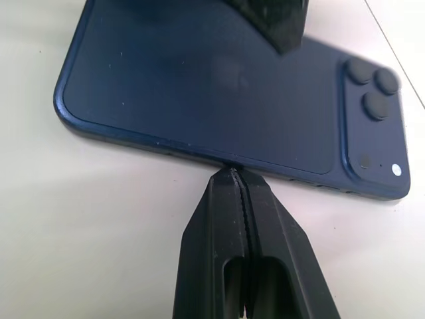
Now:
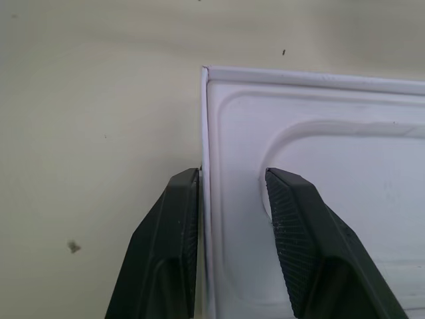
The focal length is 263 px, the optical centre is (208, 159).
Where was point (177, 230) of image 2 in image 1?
on the gripper
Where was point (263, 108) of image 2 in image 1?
out of view
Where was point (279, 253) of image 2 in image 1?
on the gripper
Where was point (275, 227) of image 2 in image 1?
on the gripper
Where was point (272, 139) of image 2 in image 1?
out of view
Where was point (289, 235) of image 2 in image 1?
on the gripper
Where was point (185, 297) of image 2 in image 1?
on the gripper
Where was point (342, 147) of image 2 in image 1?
out of view
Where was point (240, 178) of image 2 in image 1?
out of view
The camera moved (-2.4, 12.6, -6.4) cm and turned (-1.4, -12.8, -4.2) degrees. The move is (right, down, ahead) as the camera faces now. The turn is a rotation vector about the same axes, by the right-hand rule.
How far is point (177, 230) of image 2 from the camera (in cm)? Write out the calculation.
Match in image 1: it moves with the camera, so can't triangulate
Depth ~ 6.4 cm
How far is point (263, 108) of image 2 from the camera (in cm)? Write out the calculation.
Match in image 1: out of view, so can't triangulate
Depth ~ 11.0 cm
